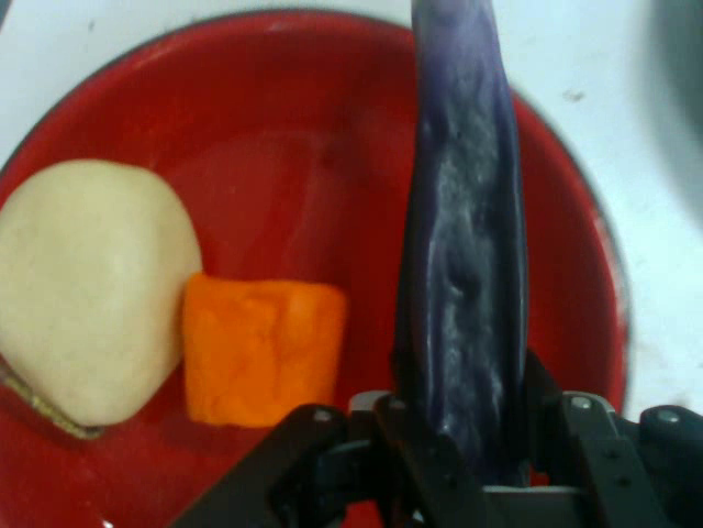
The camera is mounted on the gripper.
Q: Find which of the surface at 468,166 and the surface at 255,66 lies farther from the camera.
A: the surface at 255,66
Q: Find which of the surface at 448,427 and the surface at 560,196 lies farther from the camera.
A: the surface at 560,196
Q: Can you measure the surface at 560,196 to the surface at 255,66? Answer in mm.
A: 125 mm
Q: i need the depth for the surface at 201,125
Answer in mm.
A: 270 mm
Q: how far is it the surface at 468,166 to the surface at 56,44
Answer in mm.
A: 207 mm
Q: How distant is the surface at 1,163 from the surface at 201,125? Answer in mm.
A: 86 mm
